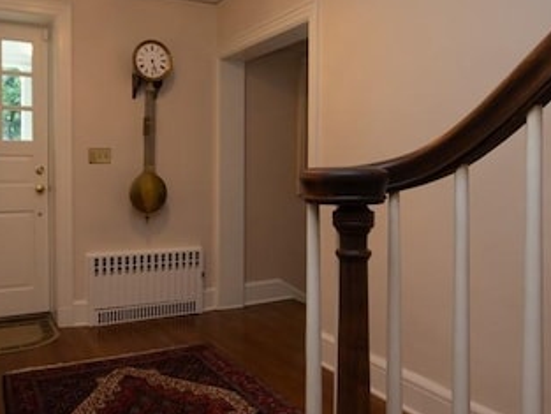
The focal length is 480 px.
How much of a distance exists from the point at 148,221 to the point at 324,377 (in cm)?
172

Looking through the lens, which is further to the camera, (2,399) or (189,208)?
(189,208)

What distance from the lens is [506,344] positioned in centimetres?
197

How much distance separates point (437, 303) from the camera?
223 centimetres

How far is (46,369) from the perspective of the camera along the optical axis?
8.49 ft

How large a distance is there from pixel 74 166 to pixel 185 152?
2.82 feet

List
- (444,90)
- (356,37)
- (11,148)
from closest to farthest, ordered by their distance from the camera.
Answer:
(444,90), (356,37), (11,148)

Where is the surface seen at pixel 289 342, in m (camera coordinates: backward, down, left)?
(-3.25, 0.87, -0.07)

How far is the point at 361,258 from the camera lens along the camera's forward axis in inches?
30.4

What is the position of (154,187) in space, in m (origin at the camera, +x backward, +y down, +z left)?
(-3.48, -0.15, 0.91)

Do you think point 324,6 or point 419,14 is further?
point 324,6

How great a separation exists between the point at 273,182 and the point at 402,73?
6.59ft

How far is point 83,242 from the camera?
11.0ft

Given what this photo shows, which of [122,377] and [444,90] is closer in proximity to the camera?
[444,90]

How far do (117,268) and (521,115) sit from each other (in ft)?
10.5

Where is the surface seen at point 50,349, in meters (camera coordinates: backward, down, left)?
(-2.89, 0.88, 1.40)

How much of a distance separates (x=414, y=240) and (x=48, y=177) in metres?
2.57

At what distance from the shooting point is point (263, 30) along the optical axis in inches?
127

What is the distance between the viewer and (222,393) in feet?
7.96

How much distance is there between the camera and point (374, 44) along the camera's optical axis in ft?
7.97

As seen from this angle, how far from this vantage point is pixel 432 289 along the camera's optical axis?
88.4 inches

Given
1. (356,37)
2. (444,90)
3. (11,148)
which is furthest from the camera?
(11,148)

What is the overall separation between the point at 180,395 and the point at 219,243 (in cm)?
161
